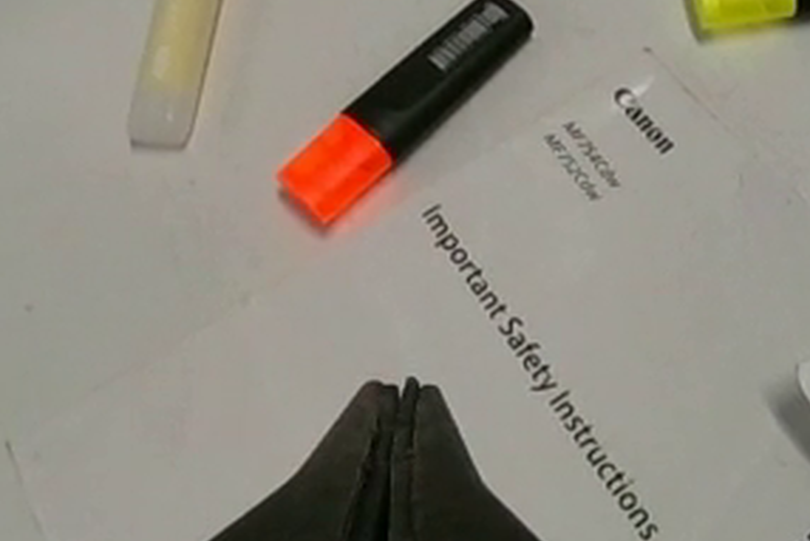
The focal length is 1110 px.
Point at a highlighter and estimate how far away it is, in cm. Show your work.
Position in the image: (443, 72)
Edges: (298, 205), (513, 4)
Size in the image = sqrt((513 - 298)**2 + (205 - 4)**2) = 294 px
Real size ~ 10.5 cm
Distance from the camera = focal length * real size / size in the image = 1110 * 10.5 / 294 = 39.6 cm
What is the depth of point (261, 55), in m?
0.417
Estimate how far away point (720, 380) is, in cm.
32.0
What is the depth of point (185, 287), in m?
0.385
